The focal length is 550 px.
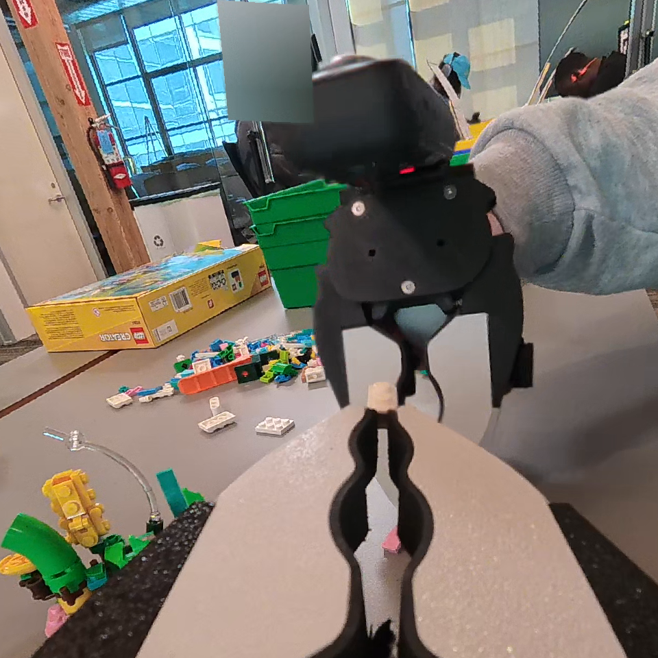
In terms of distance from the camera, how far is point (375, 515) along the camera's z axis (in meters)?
0.267

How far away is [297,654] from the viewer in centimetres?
6.3

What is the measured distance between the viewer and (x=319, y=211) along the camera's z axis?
2.160 feet

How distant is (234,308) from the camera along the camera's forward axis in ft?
2.615

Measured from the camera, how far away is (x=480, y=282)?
239 millimetres

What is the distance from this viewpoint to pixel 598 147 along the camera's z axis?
0.307 meters

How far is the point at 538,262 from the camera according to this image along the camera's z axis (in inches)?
12.36
